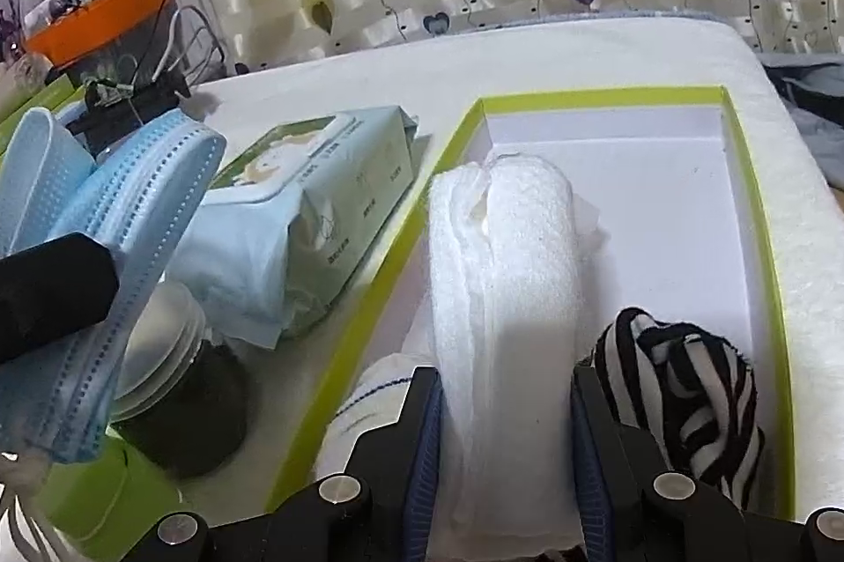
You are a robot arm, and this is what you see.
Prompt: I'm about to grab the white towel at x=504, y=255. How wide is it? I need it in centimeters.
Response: I'd put it at 3.0 centimeters.

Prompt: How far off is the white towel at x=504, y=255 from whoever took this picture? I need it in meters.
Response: Roughly 0.127 meters from the viewpoint.

